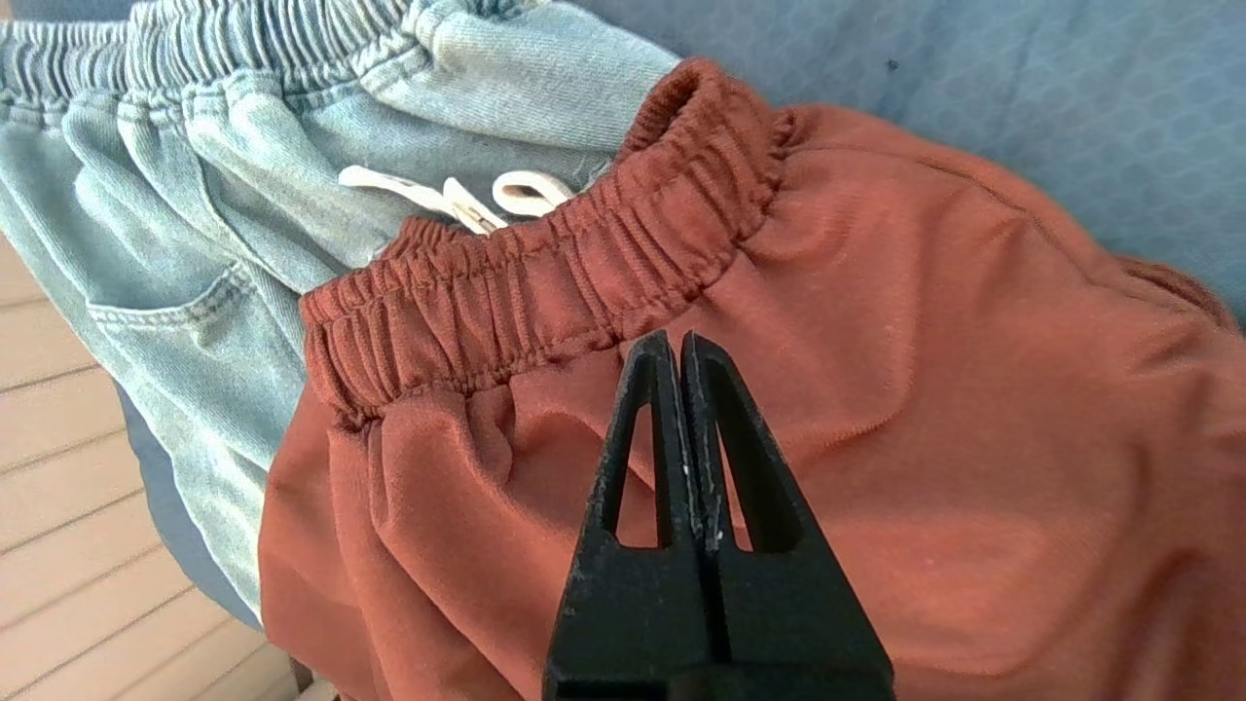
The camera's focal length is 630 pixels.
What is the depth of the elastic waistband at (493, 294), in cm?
17.3
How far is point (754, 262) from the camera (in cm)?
16.7
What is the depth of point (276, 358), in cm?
30.6
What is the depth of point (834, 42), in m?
0.20
